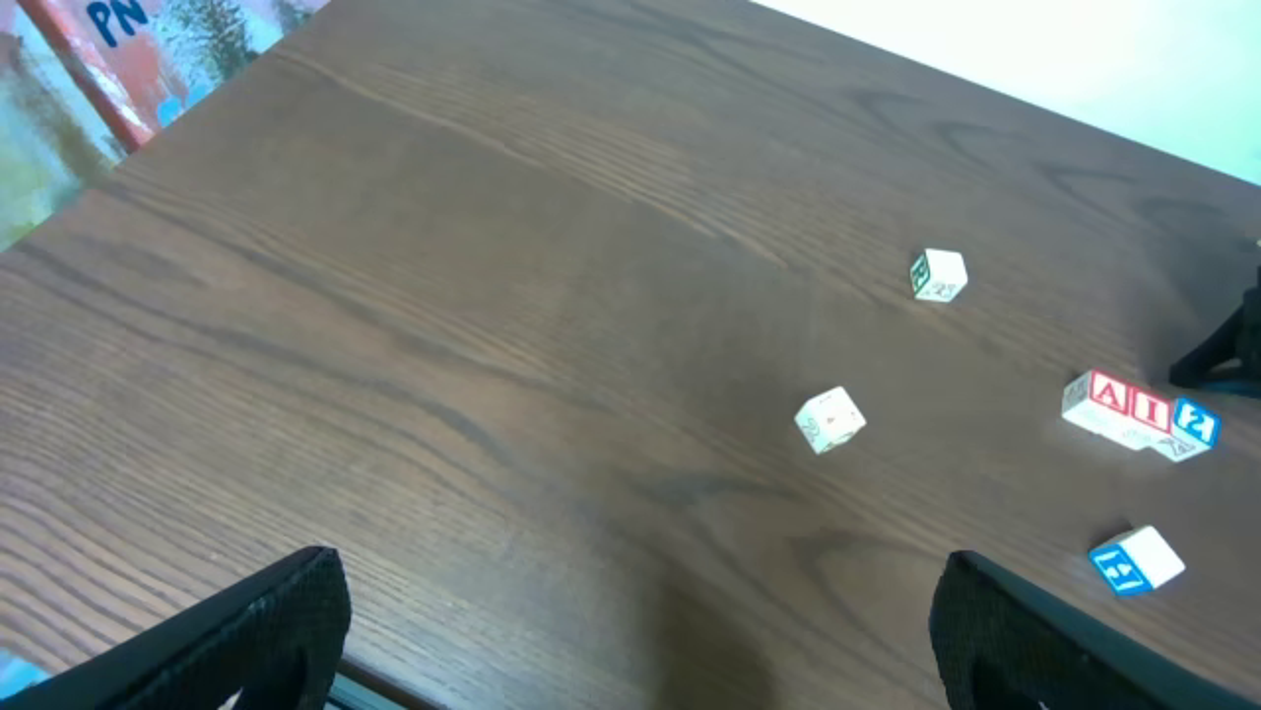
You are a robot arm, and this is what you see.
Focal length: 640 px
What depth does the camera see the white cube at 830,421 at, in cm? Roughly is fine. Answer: 43 centimetres
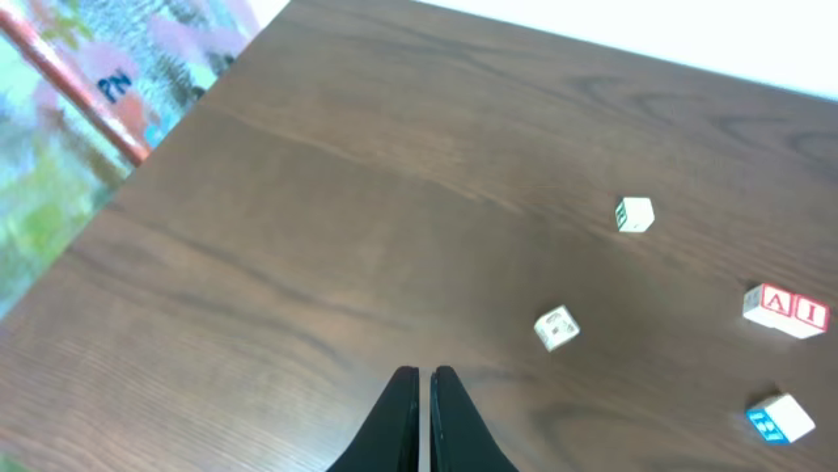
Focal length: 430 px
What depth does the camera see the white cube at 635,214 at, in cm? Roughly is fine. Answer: 49 centimetres
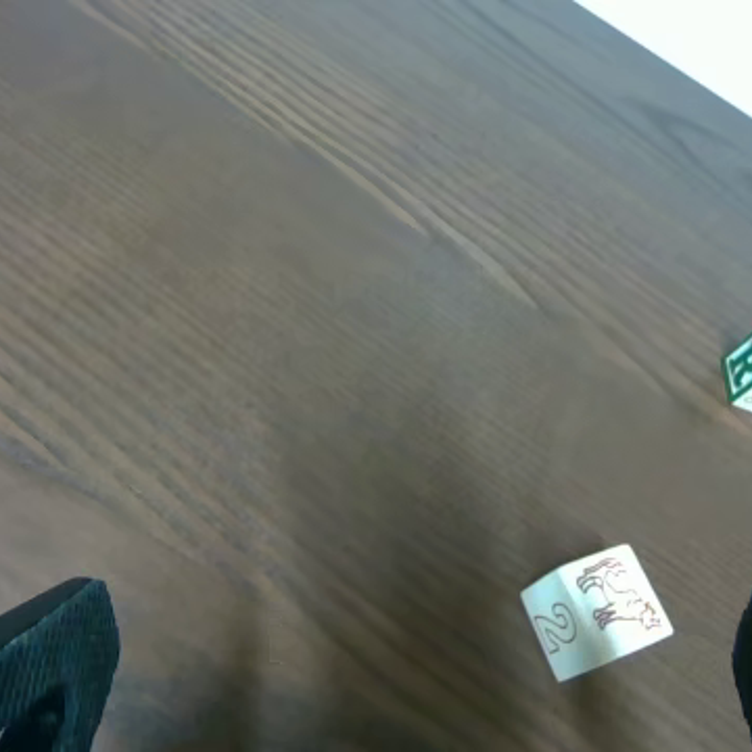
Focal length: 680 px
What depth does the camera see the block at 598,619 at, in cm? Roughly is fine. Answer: 21 centimetres
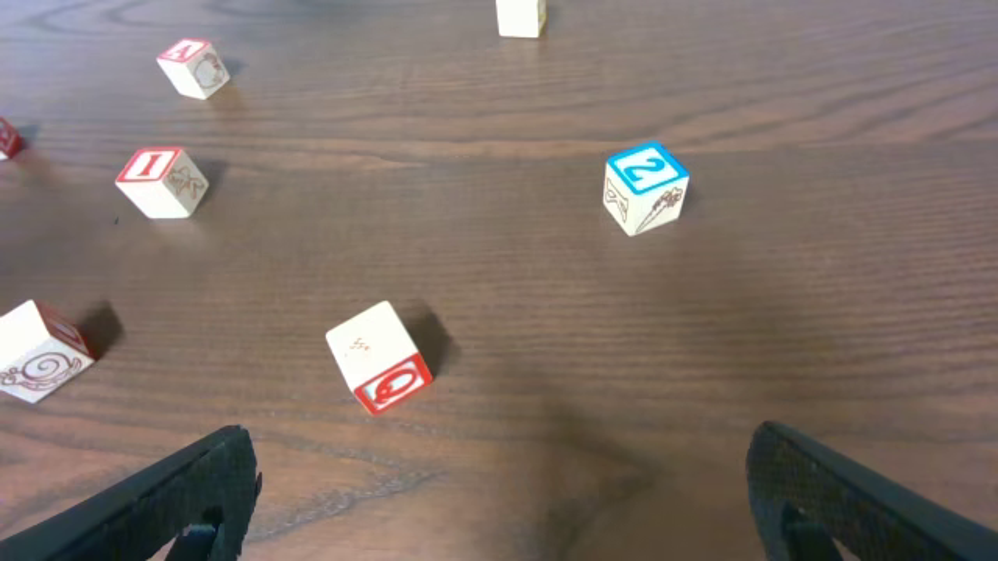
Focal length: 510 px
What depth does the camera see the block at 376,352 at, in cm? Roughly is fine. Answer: 21 centimetres
